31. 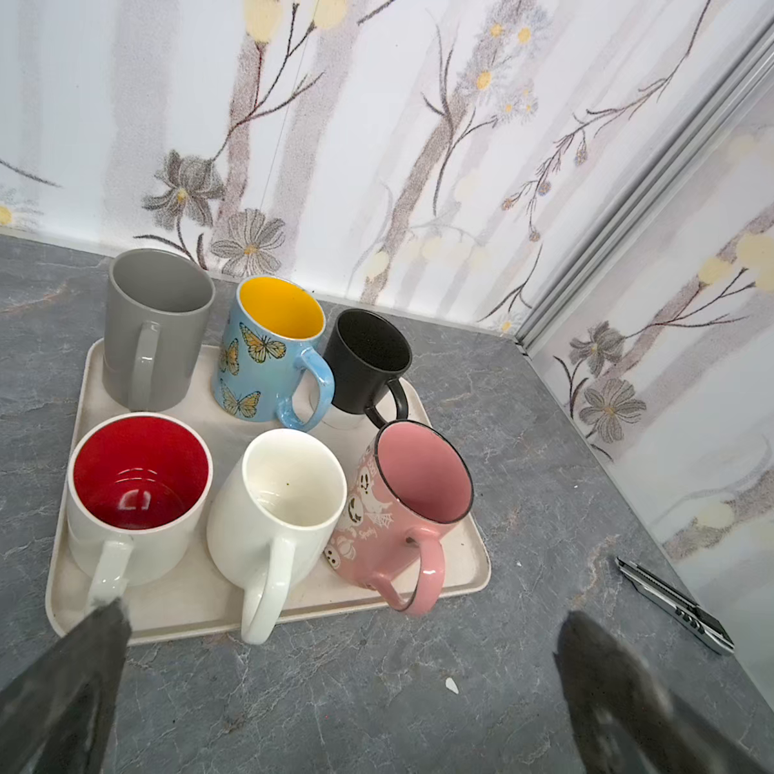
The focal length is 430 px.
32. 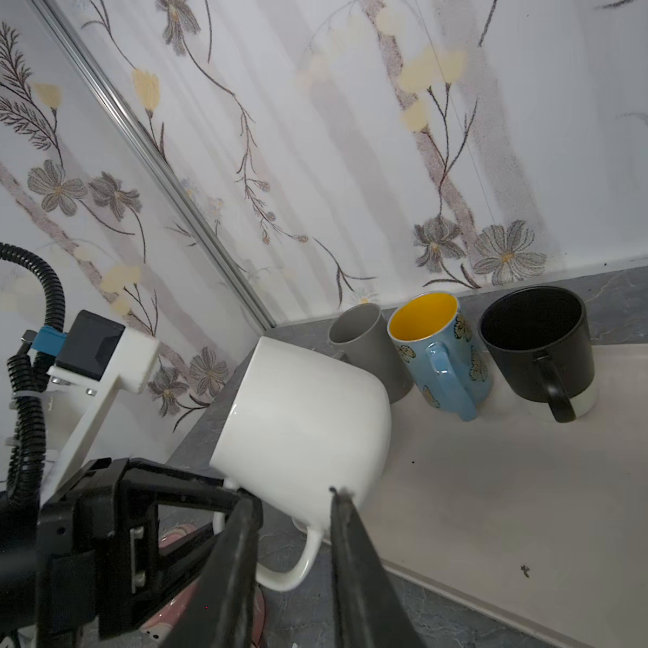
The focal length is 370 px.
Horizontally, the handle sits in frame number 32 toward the right.
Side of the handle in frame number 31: left.
